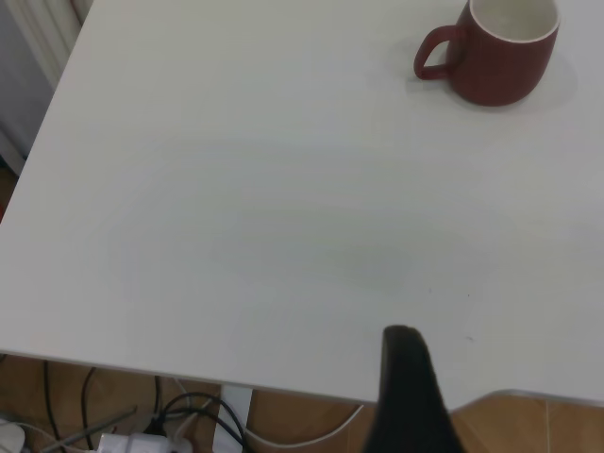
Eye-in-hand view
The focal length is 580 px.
camera depth of point (202,335) (cm): 47
point (73,71) distance to camera (cm): 60
point (66,126) distance to camera (cm): 57
point (318,69) depth (from camera) (cm): 59
distance from point (221,164) to point (318,69) (cm): 15
point (221,164) camera range (cm): 54
